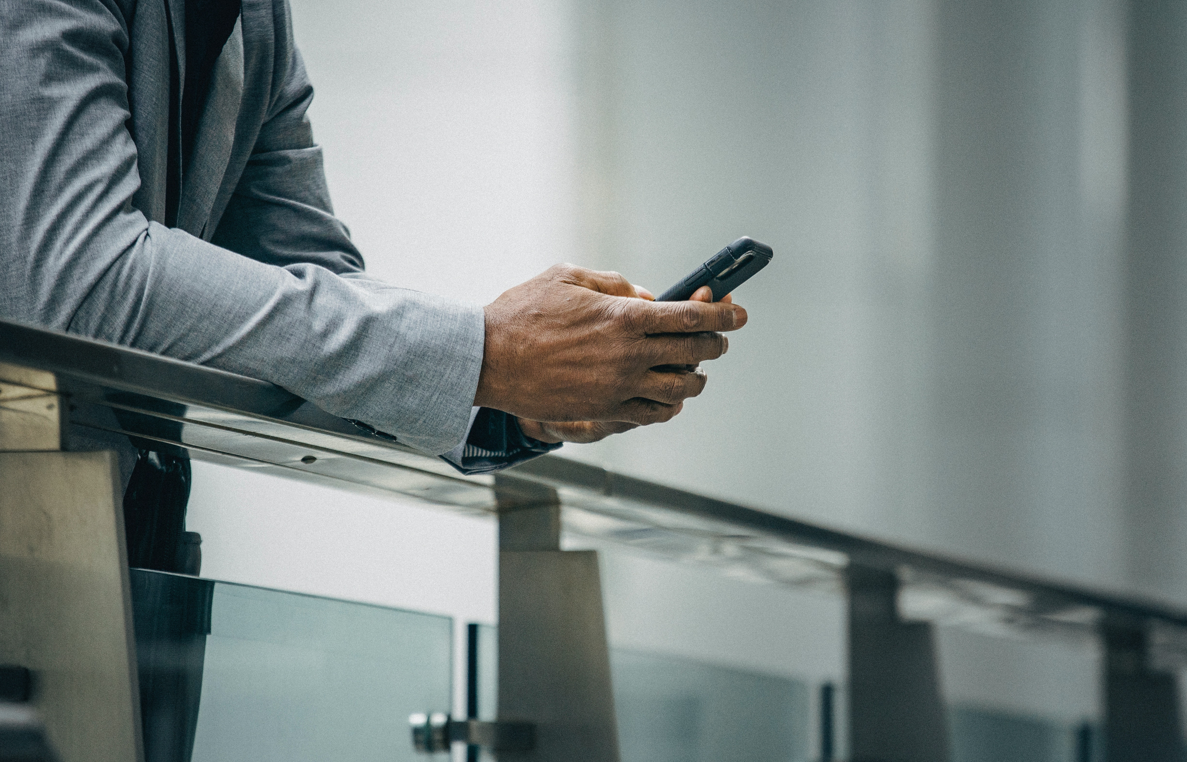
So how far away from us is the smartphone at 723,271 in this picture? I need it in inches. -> Somewhere near 35 inches.
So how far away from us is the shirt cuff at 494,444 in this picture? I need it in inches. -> Somewhere near 38 inches.
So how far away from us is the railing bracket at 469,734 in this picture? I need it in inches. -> Somewhere near 38 inches.
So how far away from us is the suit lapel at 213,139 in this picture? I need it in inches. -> Somewhere near 39 inches.
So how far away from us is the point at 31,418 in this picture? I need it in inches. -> Somewhere near 28 inches.
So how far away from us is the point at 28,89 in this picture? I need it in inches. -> Somewhere near 32 inches.
